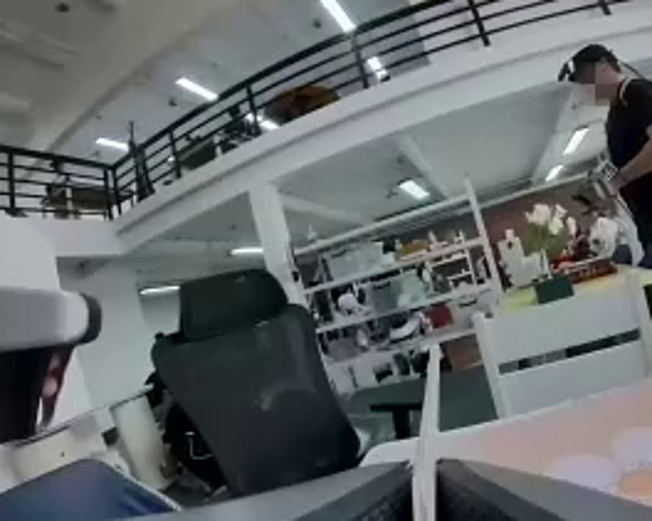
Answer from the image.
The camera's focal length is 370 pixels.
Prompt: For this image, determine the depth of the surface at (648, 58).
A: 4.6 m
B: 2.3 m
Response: B

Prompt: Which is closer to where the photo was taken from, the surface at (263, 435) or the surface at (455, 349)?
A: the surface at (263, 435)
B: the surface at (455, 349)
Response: A

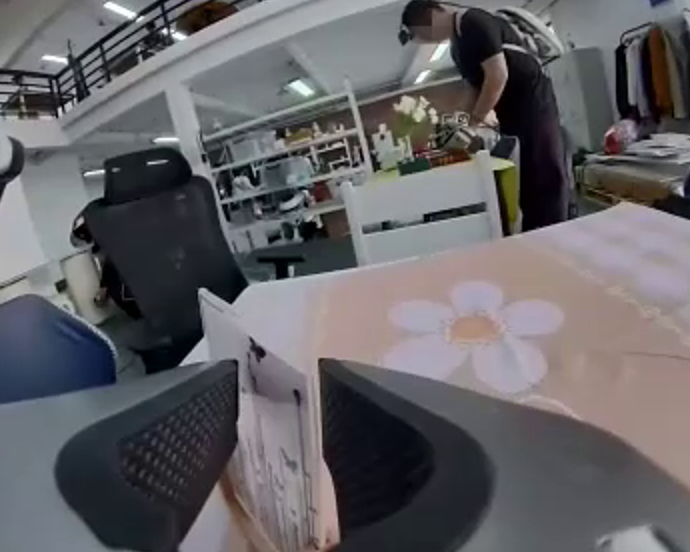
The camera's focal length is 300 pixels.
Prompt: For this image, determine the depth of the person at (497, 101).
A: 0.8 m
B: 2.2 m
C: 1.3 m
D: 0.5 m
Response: C

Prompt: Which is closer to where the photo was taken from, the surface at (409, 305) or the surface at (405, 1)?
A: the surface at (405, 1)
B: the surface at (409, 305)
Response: B

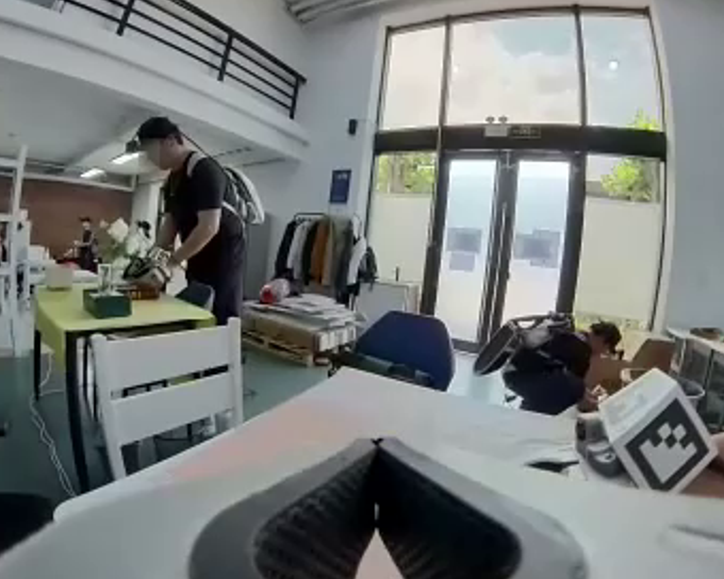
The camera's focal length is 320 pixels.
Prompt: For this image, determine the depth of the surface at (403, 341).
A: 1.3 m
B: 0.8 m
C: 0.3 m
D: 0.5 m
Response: A

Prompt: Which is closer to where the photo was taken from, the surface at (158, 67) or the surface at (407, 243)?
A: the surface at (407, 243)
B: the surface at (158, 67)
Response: B

